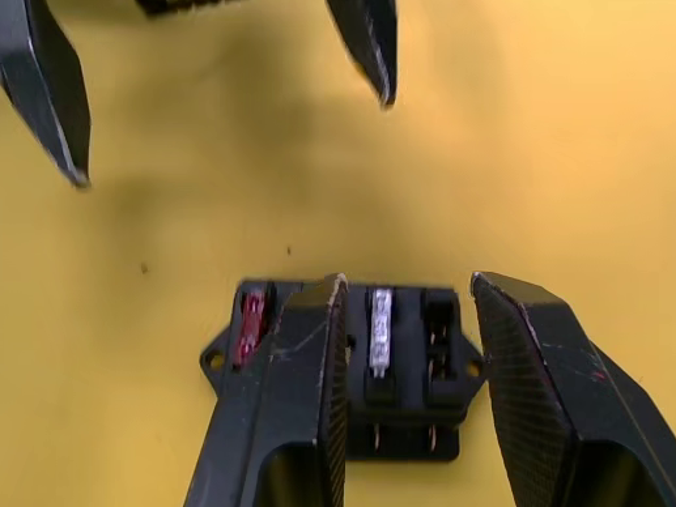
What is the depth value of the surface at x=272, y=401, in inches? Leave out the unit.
2.5
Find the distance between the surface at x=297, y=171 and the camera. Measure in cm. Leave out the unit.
20.4
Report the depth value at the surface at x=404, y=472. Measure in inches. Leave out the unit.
6.0
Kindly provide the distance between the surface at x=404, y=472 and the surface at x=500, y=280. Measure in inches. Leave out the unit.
3.3
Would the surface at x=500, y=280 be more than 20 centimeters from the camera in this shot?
No.
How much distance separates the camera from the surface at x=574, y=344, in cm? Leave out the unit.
6.9
